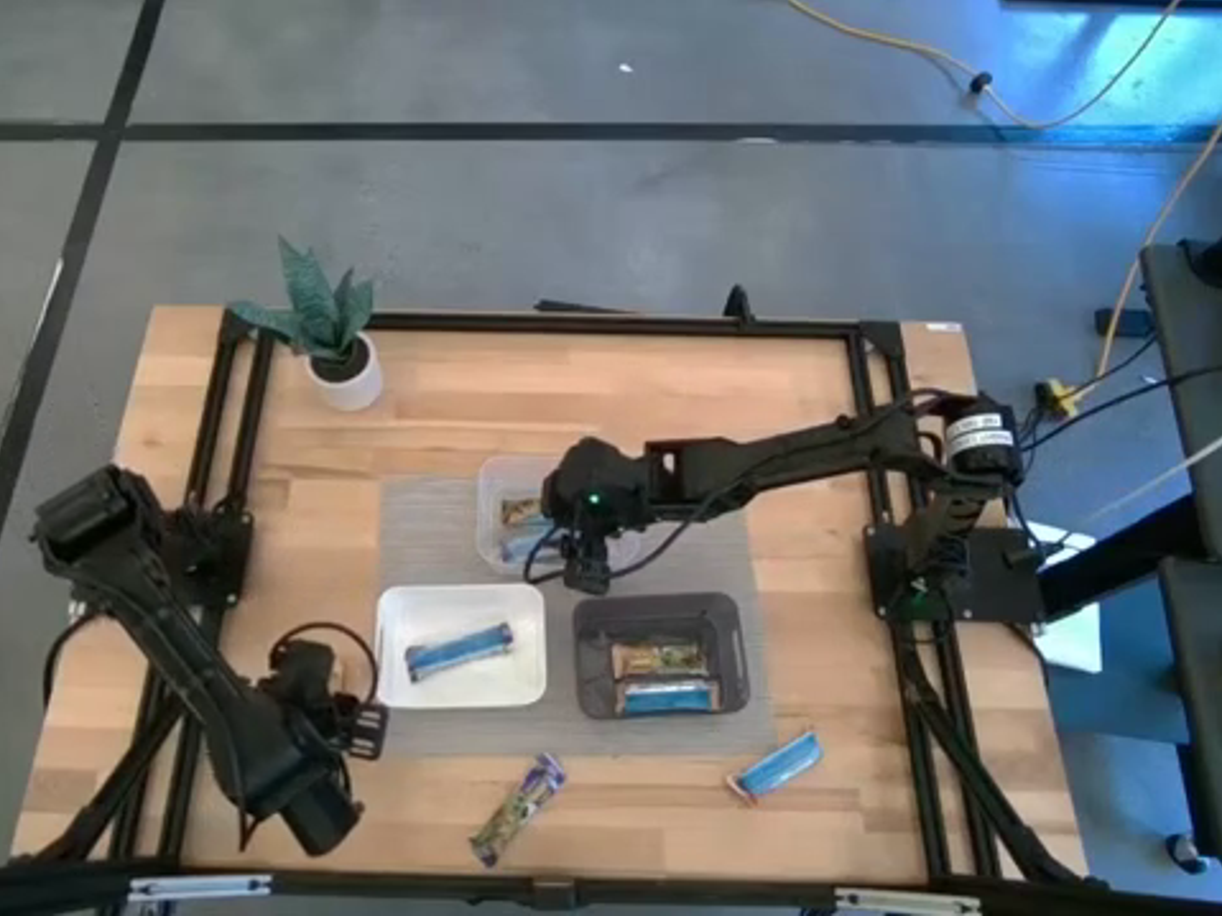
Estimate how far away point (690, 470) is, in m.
0.802
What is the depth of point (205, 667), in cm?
65.0
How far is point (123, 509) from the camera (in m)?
0.669
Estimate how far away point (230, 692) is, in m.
0.658
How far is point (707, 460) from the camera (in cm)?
79.7
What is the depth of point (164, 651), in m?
0.639
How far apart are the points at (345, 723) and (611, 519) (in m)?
0.352
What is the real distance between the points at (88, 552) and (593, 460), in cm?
45.5
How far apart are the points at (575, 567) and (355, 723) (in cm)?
28.1
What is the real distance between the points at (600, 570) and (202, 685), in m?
0.432
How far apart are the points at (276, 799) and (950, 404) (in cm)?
68.6
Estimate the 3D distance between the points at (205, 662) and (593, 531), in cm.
43.6
